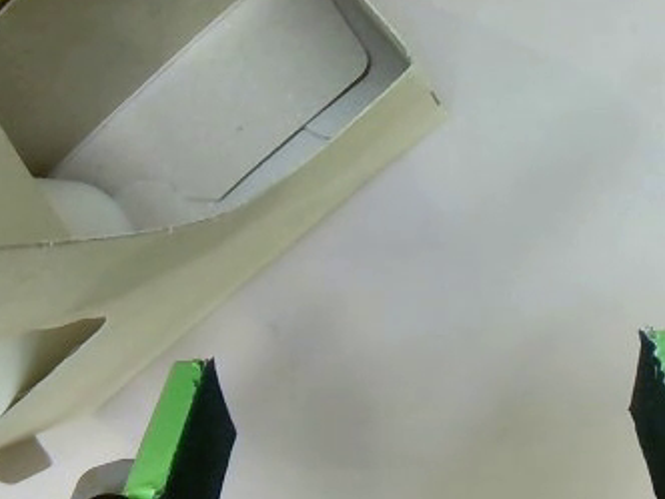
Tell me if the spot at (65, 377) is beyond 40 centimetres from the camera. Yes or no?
no
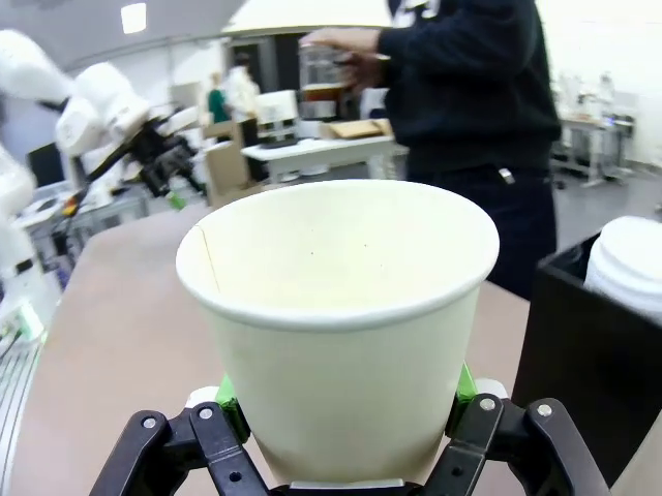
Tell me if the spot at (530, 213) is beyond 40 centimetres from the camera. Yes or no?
yes
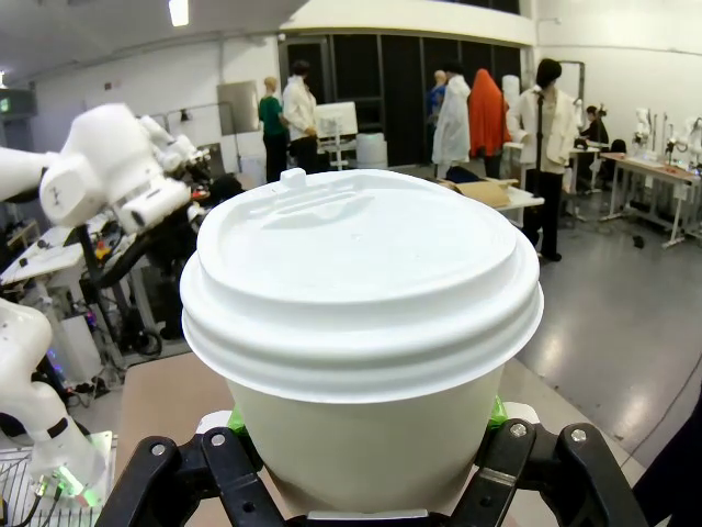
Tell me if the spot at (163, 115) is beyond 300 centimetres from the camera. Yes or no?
yes
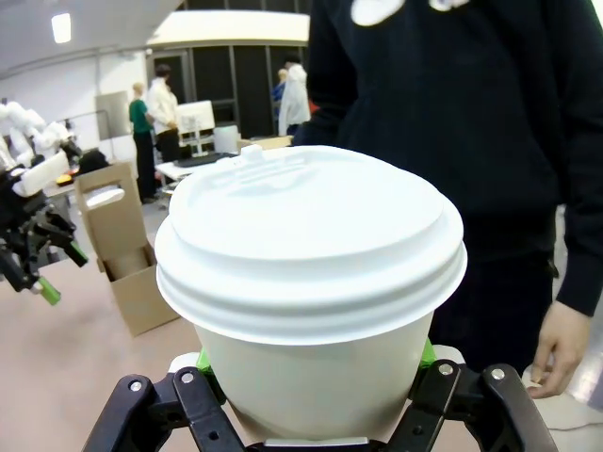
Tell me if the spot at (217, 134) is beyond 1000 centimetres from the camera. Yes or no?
no
